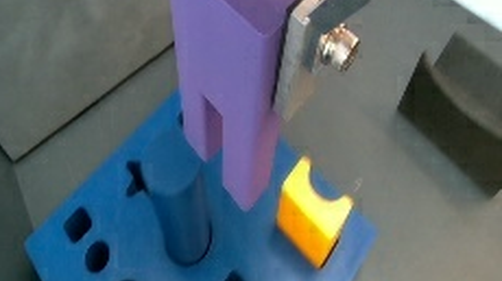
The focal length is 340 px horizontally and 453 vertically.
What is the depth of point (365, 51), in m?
0.472
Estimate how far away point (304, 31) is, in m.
0.108
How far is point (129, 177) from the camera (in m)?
0.341
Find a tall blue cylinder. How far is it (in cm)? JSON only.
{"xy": [171, 170], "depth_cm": 22.7}
